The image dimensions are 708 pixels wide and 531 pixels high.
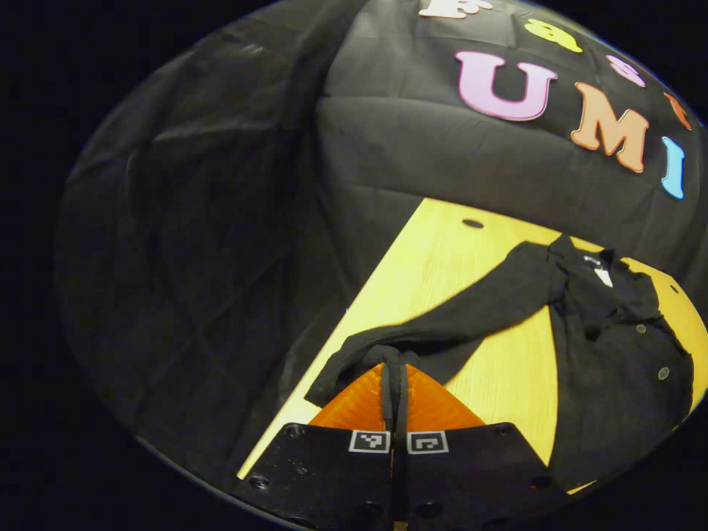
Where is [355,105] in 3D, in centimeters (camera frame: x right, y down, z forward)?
(-2.8, -56.7, 57.4)

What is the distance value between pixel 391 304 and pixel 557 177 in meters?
0.654

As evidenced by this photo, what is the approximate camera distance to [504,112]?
0.411 meters

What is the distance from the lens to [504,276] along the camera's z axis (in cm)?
28.5

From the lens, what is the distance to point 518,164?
1.565ft

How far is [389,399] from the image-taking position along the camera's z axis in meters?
0.093

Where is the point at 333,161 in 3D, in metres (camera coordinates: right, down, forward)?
(-0.082, -0.391, 0.713)

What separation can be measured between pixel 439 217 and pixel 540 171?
37.0 cm

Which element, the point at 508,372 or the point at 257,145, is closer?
the point at 508,372

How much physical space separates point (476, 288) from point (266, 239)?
0.485m

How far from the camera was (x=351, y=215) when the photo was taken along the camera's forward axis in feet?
2.616

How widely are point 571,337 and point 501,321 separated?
3.97 inches

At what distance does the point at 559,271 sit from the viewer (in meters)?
0.281

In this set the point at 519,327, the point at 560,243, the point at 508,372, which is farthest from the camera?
the point at 560,243

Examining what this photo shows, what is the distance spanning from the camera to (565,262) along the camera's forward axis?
0.969 ft

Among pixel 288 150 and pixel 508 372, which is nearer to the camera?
pixel 508 372

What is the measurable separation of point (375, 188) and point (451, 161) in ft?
0.836

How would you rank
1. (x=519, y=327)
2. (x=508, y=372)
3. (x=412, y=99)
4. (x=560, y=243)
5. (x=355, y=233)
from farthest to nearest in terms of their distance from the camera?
(x=355, y=233), (x=412, y=99), (x=560, y=243), (x=519, y=327), (x=508, y=372)

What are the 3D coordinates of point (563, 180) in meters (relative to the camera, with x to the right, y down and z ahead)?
(0.585, -0.294, 0.427)

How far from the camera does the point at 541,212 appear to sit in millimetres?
517

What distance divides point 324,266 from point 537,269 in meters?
0.725

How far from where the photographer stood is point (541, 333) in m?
0.202

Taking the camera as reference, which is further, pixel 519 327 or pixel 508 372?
pixel 519 327
